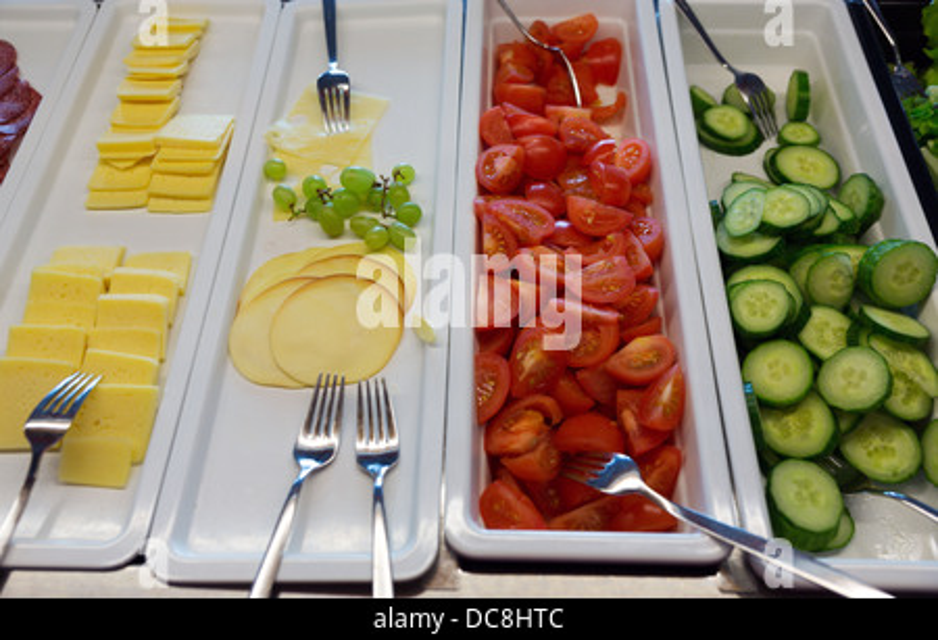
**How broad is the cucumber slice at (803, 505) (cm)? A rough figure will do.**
around 4 cm

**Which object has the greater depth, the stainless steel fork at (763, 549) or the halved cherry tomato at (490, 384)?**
the halved cherry tomato

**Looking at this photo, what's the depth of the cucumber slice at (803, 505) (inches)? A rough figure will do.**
around 20 in

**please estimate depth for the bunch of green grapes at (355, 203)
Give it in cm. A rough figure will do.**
around 65 cm

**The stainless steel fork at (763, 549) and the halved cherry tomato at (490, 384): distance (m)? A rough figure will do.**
around 0.18 m

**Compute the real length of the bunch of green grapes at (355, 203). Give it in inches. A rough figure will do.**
around 4 in

